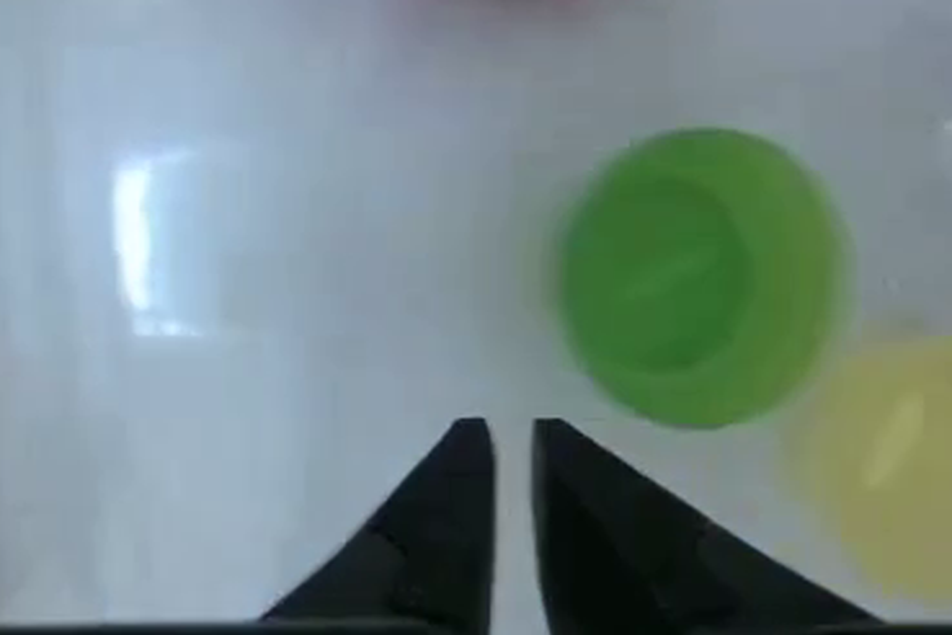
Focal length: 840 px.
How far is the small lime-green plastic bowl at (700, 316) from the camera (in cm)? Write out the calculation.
Physical size: about 13.4 cm
Opposite edges: (595, 382), (805, 172)
Size in the image = sqrt((805 - 595)^2 + (382 - 172)^2) = 297 px
Depth = focal length * physical size / size in the image = 840 * 13.4 / 297 = 37.9 cm
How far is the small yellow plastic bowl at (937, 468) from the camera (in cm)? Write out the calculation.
Physical size: about 13.2 cm
Opposite edges: (931, 336), (931, 602)
Size in the image = 602 - 336 = 266 px
Depth = focal length * physical size / size in the image = 840 * 13.2 / 266 = 41.7 cm
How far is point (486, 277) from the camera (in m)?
0.359
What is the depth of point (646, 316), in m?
0.371
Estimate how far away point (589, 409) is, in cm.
37.2
